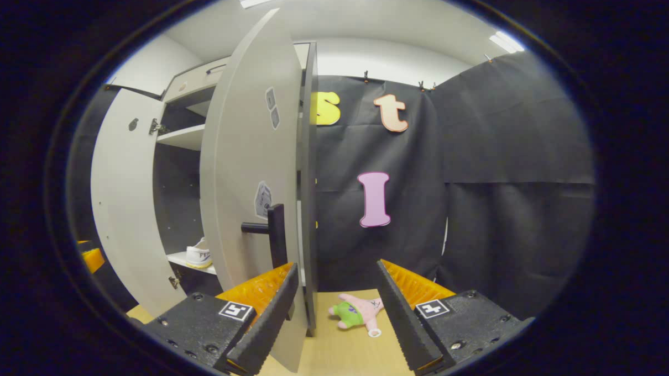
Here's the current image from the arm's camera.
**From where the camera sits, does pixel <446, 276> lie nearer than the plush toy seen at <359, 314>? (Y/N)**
N

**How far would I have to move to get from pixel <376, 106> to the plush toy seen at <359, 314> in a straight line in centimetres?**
118.4

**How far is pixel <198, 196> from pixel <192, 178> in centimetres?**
10.1

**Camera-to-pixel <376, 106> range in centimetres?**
91.7

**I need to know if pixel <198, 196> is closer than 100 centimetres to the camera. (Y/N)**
Y

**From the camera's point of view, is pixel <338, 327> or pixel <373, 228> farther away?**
pixel <373, 228>

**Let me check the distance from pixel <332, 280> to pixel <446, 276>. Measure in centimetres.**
74.6

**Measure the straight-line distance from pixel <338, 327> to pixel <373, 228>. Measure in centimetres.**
60.5

